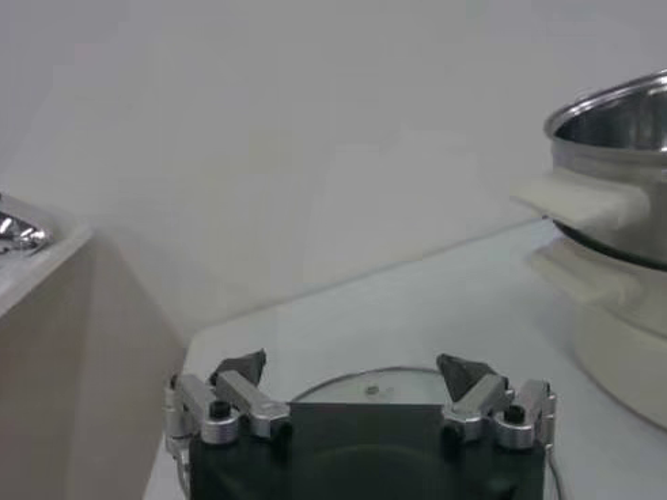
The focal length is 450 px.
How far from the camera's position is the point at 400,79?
1.943 feet

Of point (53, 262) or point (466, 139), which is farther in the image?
point (466, 139)

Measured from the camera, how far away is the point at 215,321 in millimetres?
698

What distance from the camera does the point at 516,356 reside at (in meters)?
0.446

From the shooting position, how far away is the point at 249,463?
133 mm

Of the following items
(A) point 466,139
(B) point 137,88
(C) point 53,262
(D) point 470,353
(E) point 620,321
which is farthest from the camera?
(A) point 466,139

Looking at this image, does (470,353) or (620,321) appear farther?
(470,353)

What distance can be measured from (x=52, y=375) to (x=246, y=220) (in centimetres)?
40.5

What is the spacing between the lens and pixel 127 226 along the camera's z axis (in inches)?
24.84

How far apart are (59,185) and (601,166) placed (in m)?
0.628

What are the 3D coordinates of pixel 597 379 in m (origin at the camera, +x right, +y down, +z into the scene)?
(0.234, 0.115, 0.390)

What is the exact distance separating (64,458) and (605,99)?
3.069 feet

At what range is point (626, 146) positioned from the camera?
0.394 meters

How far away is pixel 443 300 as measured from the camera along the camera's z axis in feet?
1.860

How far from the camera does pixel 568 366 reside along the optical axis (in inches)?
16.30

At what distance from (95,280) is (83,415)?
250 mm

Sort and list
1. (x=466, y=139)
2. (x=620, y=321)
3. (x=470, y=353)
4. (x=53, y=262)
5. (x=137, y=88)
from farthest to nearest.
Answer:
(x=466, y=139), (x=137, y=88), (x=53, y=262), (x=470, y=353), (x=620, y=321)

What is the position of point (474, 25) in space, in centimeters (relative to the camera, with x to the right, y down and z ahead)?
(18.3, -29.1, 57.4)

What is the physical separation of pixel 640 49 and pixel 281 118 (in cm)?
50.5

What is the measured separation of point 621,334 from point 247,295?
49.9 centimetres

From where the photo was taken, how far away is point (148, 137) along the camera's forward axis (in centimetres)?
58.9

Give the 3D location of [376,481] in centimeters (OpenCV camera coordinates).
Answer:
(1.2, 6.5, 12.5)

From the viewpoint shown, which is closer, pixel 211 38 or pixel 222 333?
pixel 211 38
